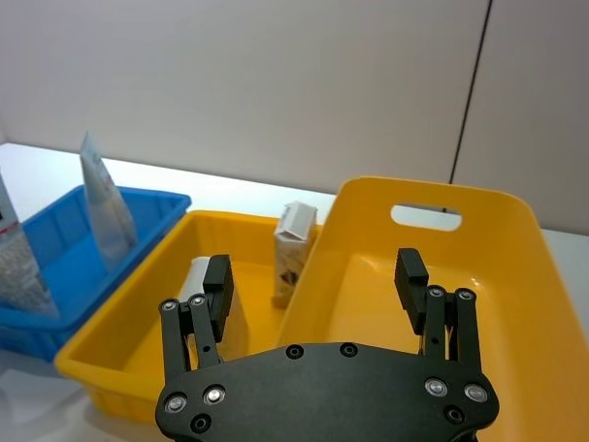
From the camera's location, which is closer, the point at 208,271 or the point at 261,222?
the point at 208,271

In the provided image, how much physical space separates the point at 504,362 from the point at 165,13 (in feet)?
2.07

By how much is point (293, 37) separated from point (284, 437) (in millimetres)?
527

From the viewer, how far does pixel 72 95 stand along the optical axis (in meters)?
0.71

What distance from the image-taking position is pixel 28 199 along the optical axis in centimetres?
65.0

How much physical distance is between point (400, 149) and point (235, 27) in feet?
0.97

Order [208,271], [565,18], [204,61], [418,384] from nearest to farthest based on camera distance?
[418,384], [208,271], [565,18], [204,61]

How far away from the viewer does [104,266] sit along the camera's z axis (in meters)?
0.47

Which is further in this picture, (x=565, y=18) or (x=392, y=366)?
(x=565, y=18)

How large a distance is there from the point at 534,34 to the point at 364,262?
326 mm

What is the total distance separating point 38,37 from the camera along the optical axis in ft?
2.19

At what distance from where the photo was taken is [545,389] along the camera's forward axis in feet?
0.95

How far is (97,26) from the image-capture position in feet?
2.03

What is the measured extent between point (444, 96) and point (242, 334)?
0.39 metres

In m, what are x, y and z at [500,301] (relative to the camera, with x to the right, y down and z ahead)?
(0.225, 0.089, 0.410)

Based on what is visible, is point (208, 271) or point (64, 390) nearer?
point (208, 271)

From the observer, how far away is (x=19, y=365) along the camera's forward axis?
37.6 centimetres

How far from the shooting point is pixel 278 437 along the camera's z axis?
9.7 cm

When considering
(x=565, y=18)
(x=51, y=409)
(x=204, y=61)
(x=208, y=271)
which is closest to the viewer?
(x=208, y=271)

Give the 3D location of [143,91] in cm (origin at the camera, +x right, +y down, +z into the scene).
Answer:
(-26.1, -22.4, 66.0)

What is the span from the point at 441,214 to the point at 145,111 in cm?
53.7

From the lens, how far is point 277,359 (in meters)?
0.12

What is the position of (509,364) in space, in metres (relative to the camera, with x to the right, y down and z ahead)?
(0.203, 0.136, 0.352)
